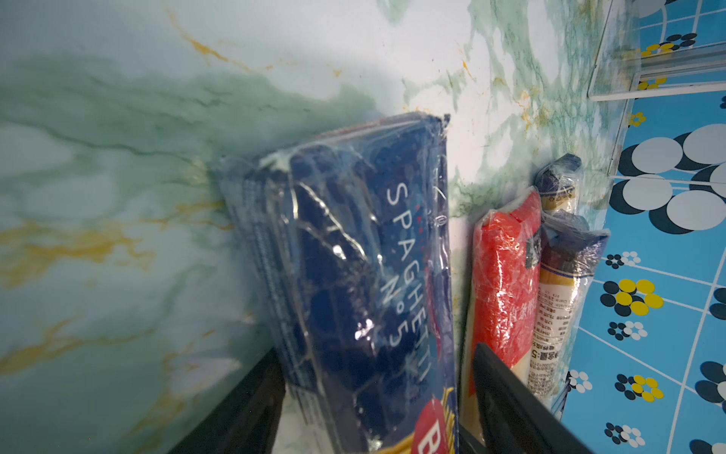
the spot at (309,52) observed depth:
8 cm
camera-nearest of the spot at (621,434) and the spot at (589,162):
the spot at (589,162)
range to the spot at (568,289):
19 cm
the spot at (193,280) / the spot at (589,162) distance:
49 cm
the spot at (193,280) distance from viewpoint:
7 cm
the spot at (251,154) z distance from camera:
8 cm
distance from camera to the spot at (429,176):
9 cm
dist the spot at (621,434) to the spot at (568,289):
68 cm
